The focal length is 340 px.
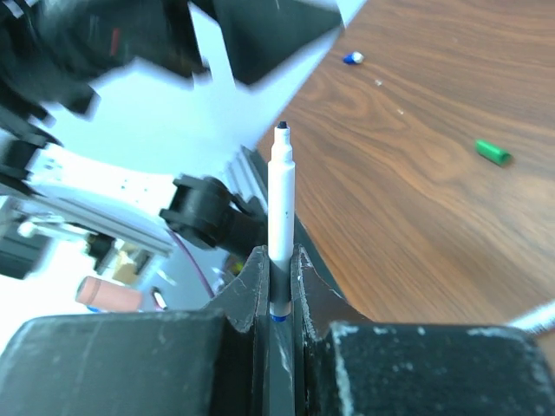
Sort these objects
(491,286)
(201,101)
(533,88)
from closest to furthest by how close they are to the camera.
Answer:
(491,286) → (533,88) → (201,101)

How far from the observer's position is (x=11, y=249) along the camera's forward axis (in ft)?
8.190

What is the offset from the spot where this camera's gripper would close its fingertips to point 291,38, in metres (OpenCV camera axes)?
(0.006, -0.119, 0.047)

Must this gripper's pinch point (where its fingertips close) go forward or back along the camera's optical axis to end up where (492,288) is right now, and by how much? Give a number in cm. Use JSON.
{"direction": "forward", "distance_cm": 10.8}

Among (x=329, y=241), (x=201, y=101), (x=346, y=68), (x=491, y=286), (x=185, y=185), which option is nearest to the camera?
(x=491, y=286)

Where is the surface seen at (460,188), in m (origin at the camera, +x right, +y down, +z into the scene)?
(0.163, -0.023, 0.315)

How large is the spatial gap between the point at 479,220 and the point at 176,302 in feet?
1.814

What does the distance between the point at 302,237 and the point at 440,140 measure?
0.682 ft

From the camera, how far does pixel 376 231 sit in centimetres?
37.0

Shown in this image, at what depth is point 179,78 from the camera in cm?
19.4

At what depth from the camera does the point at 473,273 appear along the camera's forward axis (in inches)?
10.78

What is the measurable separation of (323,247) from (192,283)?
32.4cm

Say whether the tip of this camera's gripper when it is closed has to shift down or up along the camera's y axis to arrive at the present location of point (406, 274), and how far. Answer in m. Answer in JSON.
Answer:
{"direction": "down", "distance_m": 0.039}

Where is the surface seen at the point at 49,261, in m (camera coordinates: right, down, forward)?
(-1.825, 0.373, 2.622)

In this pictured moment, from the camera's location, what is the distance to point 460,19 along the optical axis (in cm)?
41.5

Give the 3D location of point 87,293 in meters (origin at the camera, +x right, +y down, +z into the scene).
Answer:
(-0.434, 0.176, 0.743)

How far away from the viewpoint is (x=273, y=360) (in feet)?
1.285

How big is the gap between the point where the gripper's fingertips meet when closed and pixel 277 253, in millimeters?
24

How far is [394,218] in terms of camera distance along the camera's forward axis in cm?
36.0

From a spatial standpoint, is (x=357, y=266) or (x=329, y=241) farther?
(x=329, y=241)

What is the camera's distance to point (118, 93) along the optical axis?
0.623 m

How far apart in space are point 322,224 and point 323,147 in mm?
138

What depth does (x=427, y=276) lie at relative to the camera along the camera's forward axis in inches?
11.88

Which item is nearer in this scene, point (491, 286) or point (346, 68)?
point (491, 286)

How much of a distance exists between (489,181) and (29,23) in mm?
352

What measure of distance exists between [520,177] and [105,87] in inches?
25.45
